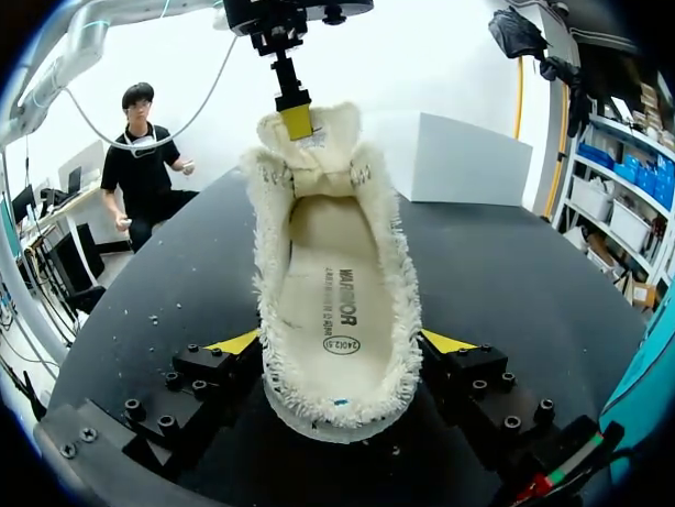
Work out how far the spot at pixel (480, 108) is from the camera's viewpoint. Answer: 46.8 in.
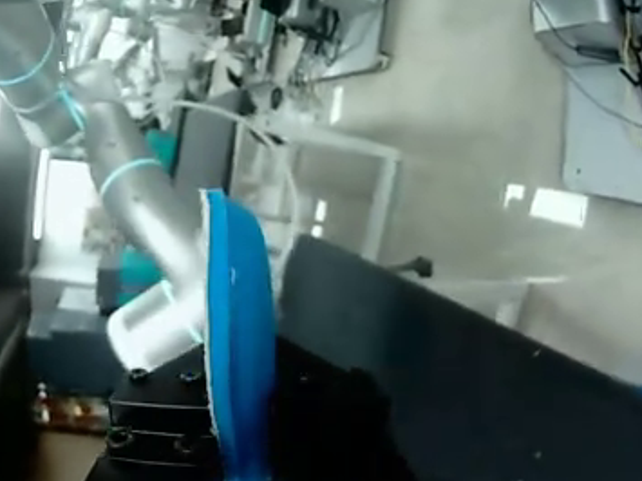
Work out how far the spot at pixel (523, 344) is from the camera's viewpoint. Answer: 12.0 in.
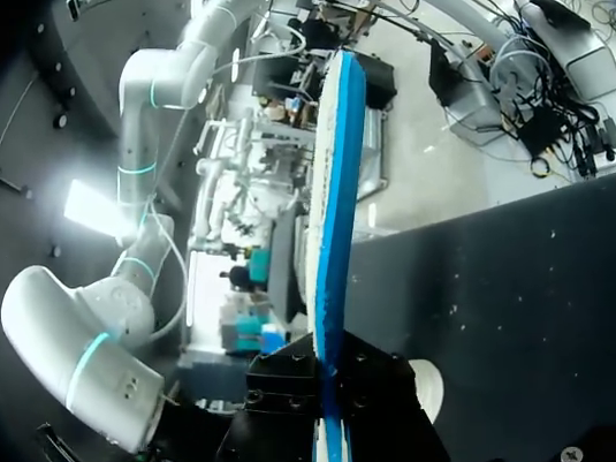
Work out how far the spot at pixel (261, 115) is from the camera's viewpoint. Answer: 75.5 in.
